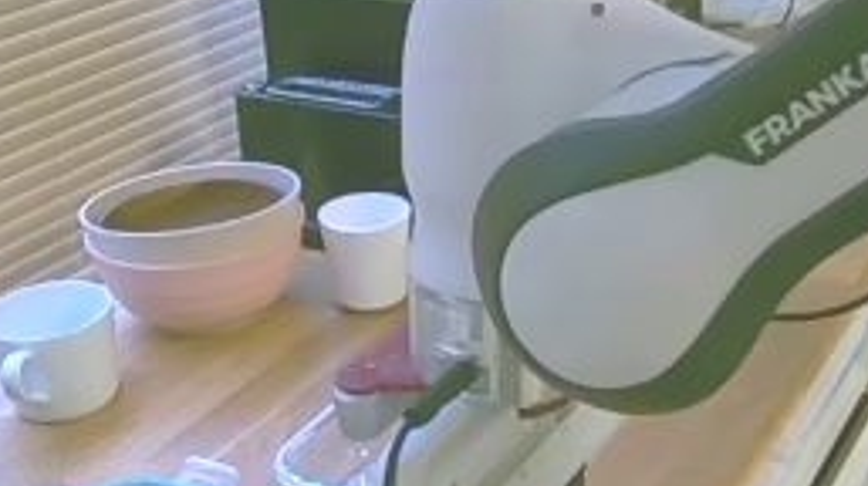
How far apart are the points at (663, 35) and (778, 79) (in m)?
0.124
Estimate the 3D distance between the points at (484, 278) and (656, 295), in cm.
6.7
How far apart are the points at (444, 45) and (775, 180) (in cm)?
16.5
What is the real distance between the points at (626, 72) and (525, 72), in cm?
3.8
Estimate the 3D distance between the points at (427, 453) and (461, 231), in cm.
9.0
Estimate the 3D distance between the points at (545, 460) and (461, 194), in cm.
15.0
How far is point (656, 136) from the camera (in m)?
0.404
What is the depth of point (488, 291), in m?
0.451
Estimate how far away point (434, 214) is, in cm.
54.1
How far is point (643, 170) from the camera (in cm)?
40.4
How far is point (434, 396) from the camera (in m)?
0.542
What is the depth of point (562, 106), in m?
0.511
